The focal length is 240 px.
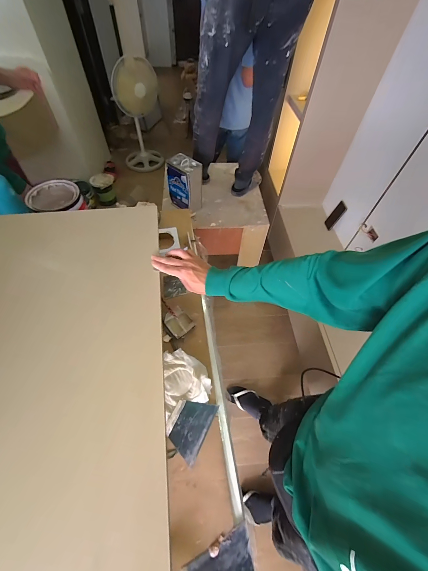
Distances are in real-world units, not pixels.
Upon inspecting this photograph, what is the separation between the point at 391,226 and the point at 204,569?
131.3cm

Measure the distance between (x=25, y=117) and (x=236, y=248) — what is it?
1.670m

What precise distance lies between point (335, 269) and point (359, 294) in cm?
5.8

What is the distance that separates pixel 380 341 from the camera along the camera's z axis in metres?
0.315

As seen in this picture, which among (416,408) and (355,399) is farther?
(355,399)

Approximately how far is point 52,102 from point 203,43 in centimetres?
149.1

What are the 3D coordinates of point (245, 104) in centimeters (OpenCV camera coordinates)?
(18.0, -102.1, 136.6)

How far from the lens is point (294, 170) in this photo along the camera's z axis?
144.5 centimetres

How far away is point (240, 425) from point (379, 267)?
3.973ft

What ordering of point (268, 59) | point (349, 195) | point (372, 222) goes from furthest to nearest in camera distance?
point (349, 195) → point (372, 222) → point (268, 59)

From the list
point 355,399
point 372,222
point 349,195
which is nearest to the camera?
point 355,399

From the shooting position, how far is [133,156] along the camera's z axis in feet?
8.022

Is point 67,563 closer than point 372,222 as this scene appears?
Yes

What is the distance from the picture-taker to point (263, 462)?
118.7 cm

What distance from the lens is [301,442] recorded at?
51.5cm

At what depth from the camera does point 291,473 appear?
0.497 meters

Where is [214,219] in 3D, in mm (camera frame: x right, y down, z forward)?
(1, -346, 1266)

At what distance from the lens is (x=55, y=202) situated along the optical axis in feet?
2.916

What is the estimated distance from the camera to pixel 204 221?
1245mm

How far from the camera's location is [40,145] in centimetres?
177.6

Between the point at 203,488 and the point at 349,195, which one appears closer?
the point at 203,488

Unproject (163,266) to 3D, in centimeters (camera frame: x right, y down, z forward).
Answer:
(-12.2, -4.6, 58.0)

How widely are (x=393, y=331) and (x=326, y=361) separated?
887 mm
